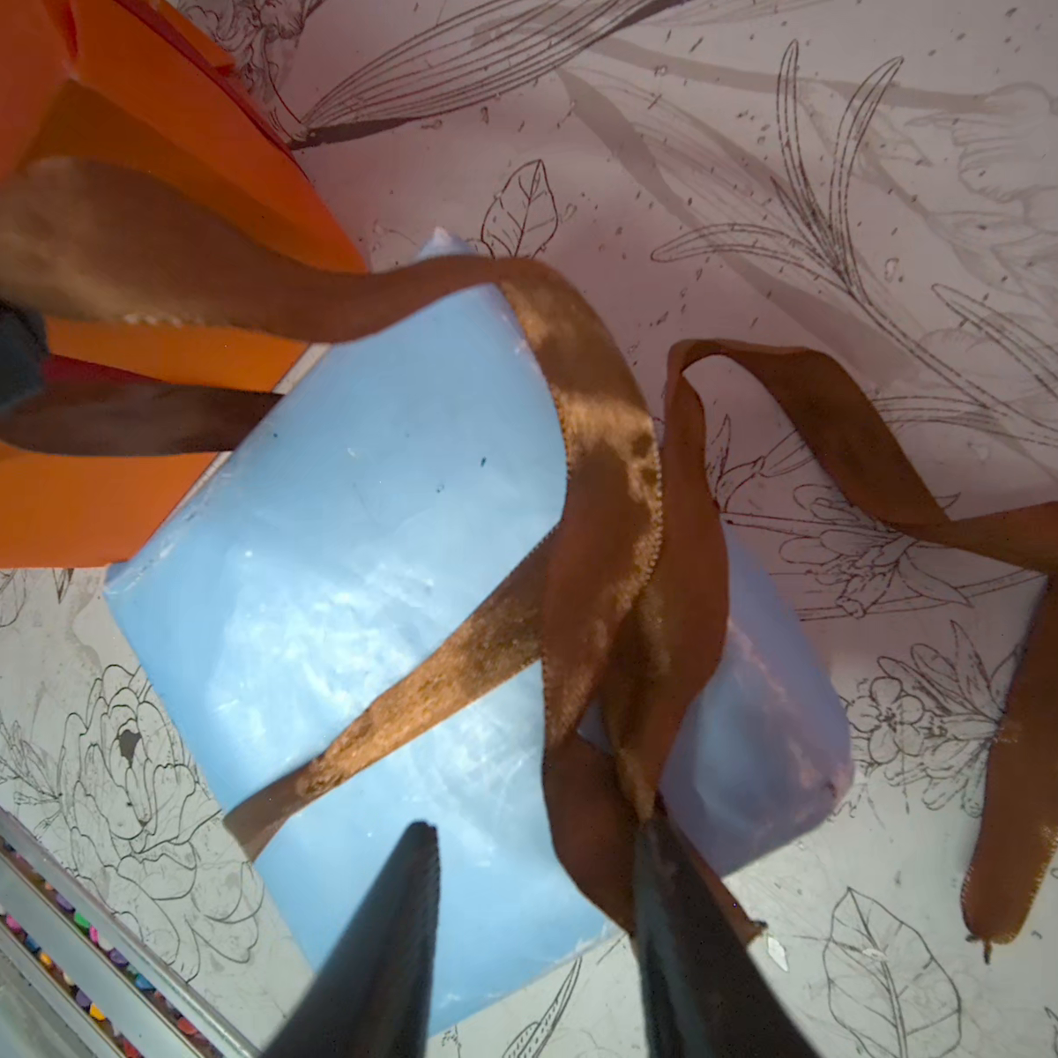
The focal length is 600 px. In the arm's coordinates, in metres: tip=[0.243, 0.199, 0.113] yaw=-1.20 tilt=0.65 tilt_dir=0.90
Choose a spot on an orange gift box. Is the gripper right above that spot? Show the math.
Orange gift box: at (4, 111)
Spot straight below the gripper: (548, 845)
Offset right in the picture ≈ -0.136 m
Offset up in the picture ≈ 0.147 m
Picture right, in the arm's axes = (cos(yaw), sin(yaw)) = (cos(-1.20), sin(-1.20)) = (0.362, -0.932)
Picture up, in the arm's axes = (-sin(yaw), cos(yaw)) = (0.932, 0.362)
Move = offset right × picture right + offset up × picture up = -0.136 × (0.362, -0.932) + 0.147 × (0.932, 0.362) = (0.088, 0.180) m
Target = tip + move = (0.243, 0.199) + (0.088, 0.180) = (0.331, 0.379) m
Length of the move = √(0.088² + 0.180²) = 0.200 m
Lined up (within 0.02 m)? 0.200 ≥ 0.02, so no
